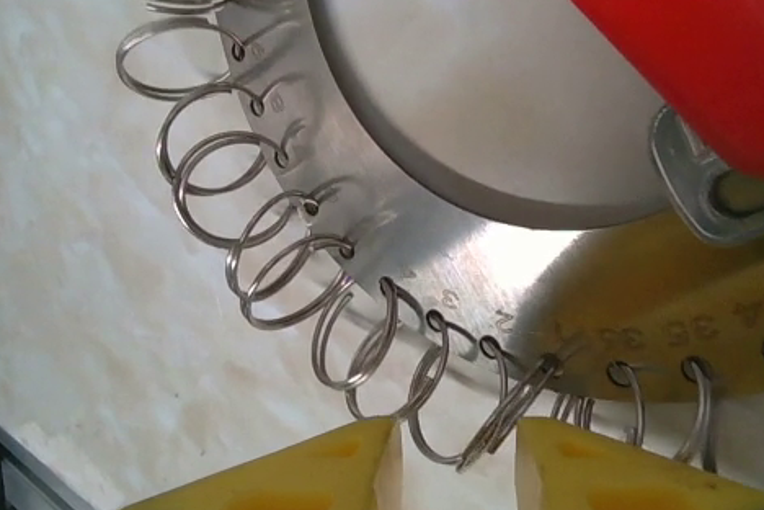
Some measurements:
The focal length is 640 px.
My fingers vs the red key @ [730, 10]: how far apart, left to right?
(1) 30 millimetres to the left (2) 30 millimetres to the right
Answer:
2
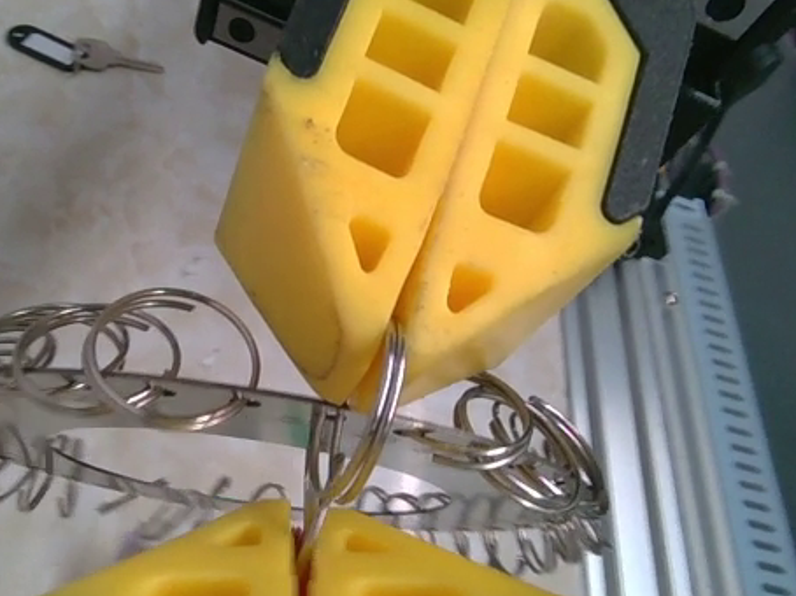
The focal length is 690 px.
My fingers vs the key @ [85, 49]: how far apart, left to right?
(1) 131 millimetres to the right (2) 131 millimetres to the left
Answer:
2
